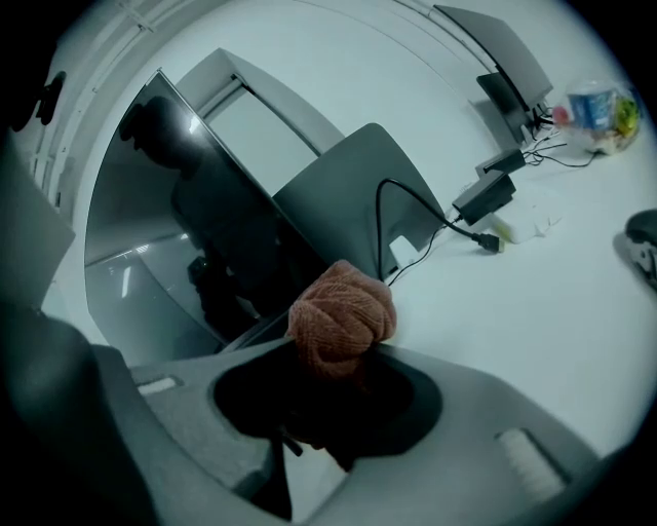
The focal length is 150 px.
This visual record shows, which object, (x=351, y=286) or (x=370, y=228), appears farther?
(x=370, y=228)

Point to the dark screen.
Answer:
(195,237)

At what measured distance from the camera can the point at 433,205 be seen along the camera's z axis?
250 mm

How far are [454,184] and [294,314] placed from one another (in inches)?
19.10

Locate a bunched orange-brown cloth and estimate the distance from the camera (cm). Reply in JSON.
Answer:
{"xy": [342, 316], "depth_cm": 9.4}

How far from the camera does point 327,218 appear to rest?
0.837 feet

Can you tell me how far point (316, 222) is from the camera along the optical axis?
256 mm

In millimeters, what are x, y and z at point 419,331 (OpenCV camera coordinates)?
(102, 80, 154)

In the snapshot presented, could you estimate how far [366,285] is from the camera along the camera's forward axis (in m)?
0.106

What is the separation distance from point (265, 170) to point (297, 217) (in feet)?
1.334

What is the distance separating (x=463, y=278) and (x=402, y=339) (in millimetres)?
108

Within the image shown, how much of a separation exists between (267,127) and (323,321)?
2.354ft

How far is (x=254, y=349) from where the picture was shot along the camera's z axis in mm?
74

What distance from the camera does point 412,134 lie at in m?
0.302

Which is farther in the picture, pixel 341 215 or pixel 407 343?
pixel 341 215

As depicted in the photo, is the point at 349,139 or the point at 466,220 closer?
the point at 466,220

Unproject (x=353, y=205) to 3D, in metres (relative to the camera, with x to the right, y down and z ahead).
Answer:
(0.040, -0.093, 0.251)

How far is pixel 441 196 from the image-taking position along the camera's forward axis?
326mm

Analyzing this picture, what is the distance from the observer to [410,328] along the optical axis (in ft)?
0.550
